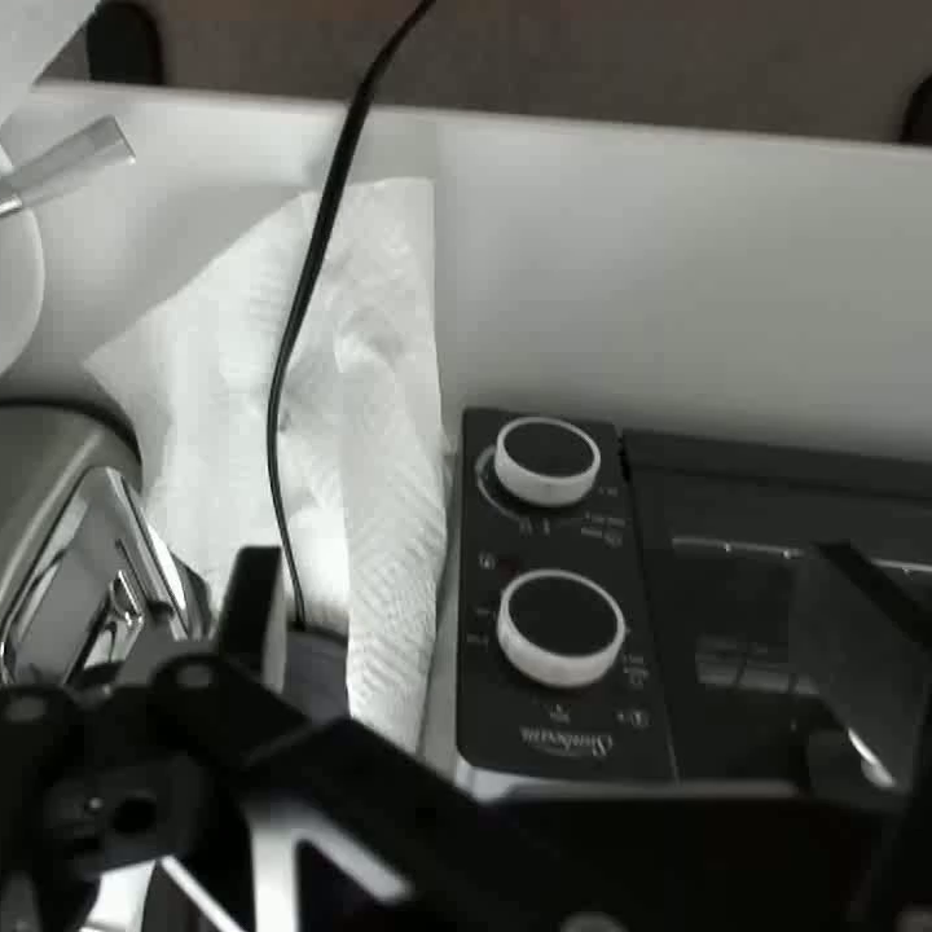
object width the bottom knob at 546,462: 42 millimetres
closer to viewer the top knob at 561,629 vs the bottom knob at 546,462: The top knob
